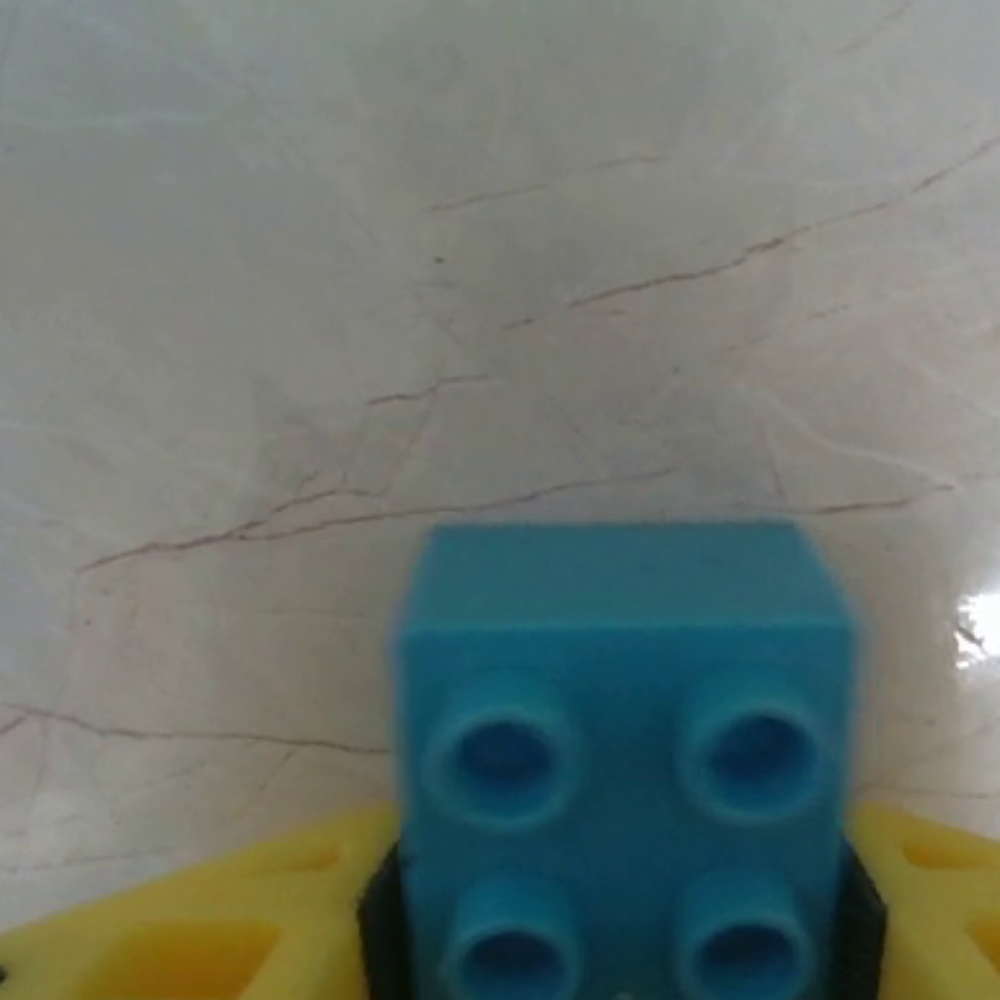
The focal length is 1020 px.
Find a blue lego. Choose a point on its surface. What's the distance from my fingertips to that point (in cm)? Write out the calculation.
Where the fingertips would meet: at (621, 857), depth ≈ 9.3 cm
Blue lego: at (624, 696), depth ≈ 6.8 cm
Ahead = object depth − fingertip depth = 6.8 − 9.3 = -2.5 cm
Right of the fingertips ≈ 0.0 cm
Down from the fingertips ≈ -2.0 cm
Straight-line distance = √(ahead² + right² + down²) = √((-2.5)² + 0.0² + (-2.0)²) = 3.2 cm
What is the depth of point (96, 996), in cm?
6.1
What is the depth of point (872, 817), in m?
0.08
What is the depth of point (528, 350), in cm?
8.0
